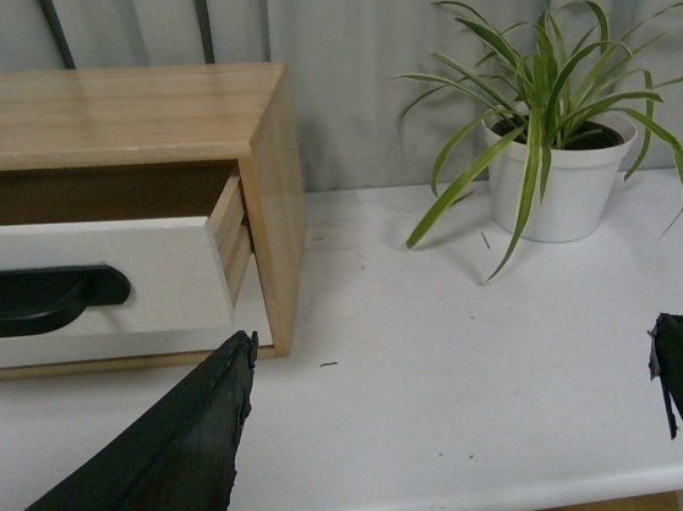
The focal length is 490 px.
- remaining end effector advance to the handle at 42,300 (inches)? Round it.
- ~5 in
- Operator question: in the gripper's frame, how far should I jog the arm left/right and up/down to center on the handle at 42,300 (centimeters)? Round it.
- 20 cm left / 10 cm down
